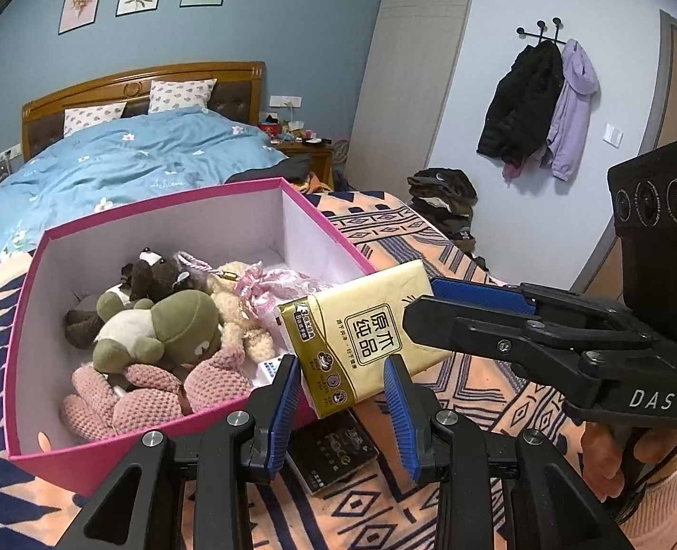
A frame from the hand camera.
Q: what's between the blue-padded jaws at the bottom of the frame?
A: a yellow tissue pack
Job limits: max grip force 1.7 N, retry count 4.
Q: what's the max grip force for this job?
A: 1.7 N
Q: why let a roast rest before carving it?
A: Resting lets the juices settle back into the meat so less runs out when it's cut.
Q: From where this photo was taken, how far away is the spot seen at (333, 453)? A rough figure will do.
A: Roughly 8 inches from the viewpoint.
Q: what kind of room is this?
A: a bedroom
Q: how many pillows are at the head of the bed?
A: two
Q: Estimate the true distance between the spot at pixel (308, 145) and the spot at pixel (206, 353). A rough figure will do.
A: ~75 inches
Q: Need depth of the spot at pixel (430, 114) from the camera. A rough figure will do.
A: Estimated at 63 inches.
Q: How far are the blue duvet seen at (128, 162) and the spot seen at (333, 453) from each other? A rough figure will do.
A: Roughly 42 inches.
